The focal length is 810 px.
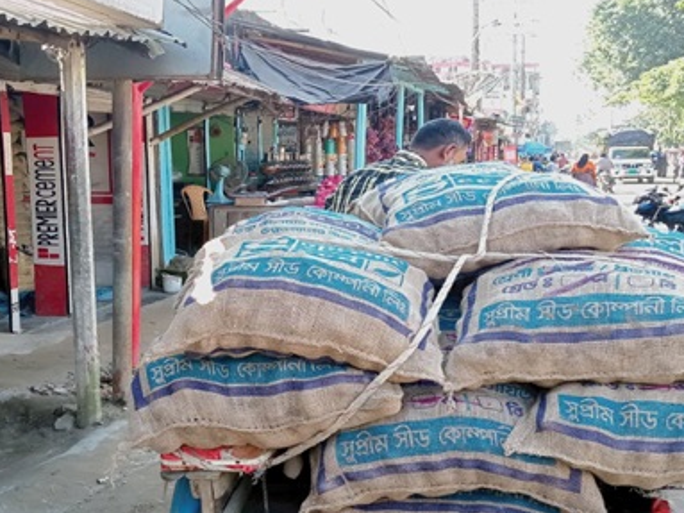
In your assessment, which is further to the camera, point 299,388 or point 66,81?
point 66,81

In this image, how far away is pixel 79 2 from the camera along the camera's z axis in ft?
18.1

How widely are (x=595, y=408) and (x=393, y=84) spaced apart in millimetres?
8970

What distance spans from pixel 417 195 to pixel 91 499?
2315 mm

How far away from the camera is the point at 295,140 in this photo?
14.3 meters

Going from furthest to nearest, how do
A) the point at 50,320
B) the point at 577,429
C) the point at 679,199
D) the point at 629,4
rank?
the point at 629,4 → the point at 679,199 → the point at 50,320 → the point at 577,429

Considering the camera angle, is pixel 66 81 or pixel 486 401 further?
pixel 66 81

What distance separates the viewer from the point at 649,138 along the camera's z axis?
135 feet

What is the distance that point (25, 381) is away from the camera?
5.18 metres

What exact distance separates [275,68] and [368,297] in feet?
21.9

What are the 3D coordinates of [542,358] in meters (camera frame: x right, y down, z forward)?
(0.48, 0.25, 2.01)

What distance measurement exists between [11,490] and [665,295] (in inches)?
126

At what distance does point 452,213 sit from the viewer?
2483 mm

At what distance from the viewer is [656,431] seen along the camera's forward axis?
1.91 meters

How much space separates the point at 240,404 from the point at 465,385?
0.56 meters

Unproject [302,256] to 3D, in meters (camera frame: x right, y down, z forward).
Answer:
(-0.11, 0.00, 2.14)

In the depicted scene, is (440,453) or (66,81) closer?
(440,453)

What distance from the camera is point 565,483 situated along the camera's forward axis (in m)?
1.92

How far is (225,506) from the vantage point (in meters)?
2.13

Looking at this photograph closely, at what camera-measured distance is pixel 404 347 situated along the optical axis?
2.00 meters

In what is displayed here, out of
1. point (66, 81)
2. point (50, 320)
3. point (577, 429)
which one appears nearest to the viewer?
point (577, 429)

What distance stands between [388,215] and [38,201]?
5744 millimetres

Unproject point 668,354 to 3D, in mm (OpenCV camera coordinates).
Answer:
(767, 233, 1971)
